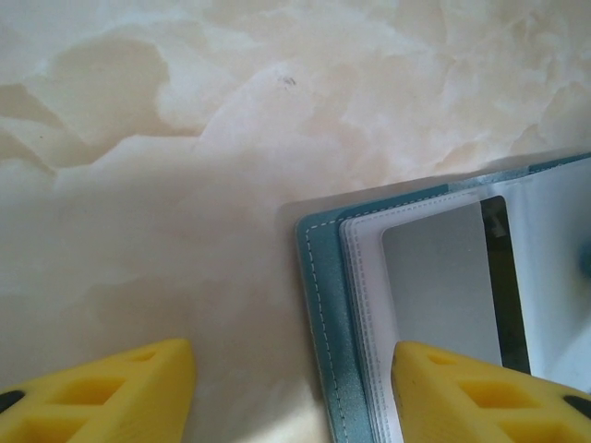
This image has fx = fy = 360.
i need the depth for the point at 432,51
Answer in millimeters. 123 mm
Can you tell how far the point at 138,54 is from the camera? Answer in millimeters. 88 mm
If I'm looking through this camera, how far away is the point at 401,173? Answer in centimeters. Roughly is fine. 12 cm
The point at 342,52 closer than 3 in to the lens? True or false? false
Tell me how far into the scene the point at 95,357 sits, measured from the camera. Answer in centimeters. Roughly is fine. 9 cm
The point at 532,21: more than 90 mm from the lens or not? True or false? true
